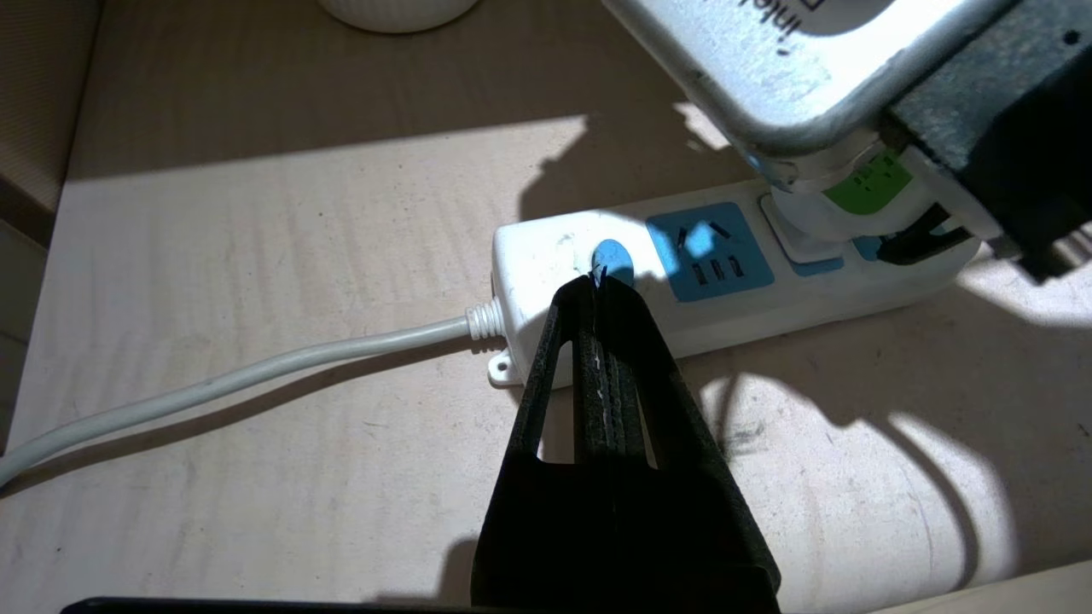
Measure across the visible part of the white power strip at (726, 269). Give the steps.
Actual size: about 5.0 cm
Opposite edges: (712, 188), (740, 343)
Apparent size = sqrt((740 - 712)^2 + (343 - 188)^2) = 158 px
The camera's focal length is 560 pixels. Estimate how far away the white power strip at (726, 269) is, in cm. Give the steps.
Distance = focal length * actual size / apparent size = 560 * 5.0 / 158 = 17.7 cm
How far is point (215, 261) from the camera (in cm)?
21.7
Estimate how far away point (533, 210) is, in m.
0.233
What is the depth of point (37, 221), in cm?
21.9
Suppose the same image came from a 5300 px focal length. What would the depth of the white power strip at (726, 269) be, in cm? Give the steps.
Distance = focal length * actual size / apparent size = 5300 * 5.0 / 158 = 167.7 cm
